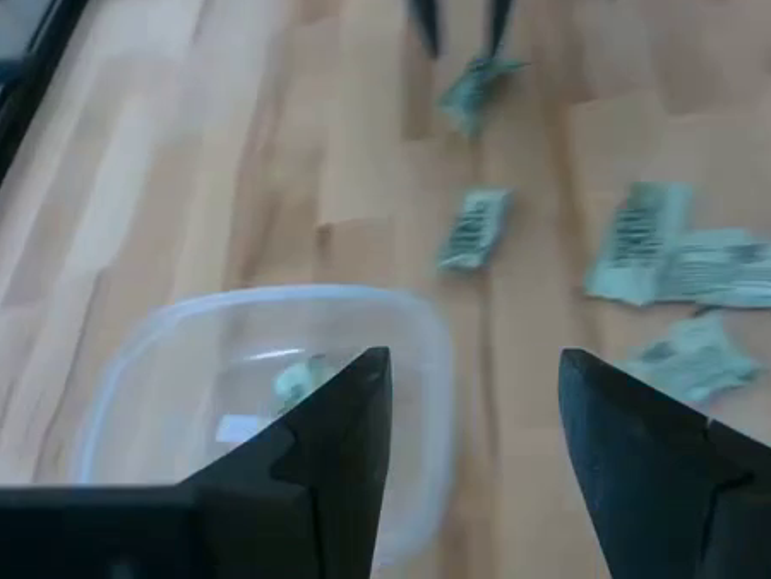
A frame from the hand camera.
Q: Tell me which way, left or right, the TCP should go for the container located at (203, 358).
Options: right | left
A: left
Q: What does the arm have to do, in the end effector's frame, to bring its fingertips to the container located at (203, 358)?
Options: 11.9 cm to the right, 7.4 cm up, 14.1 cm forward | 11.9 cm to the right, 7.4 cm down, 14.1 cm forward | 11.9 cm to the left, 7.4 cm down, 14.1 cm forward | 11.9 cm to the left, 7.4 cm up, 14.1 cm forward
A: 11.9 cm to the left, 7.4 cm down, 14.1 cm forward
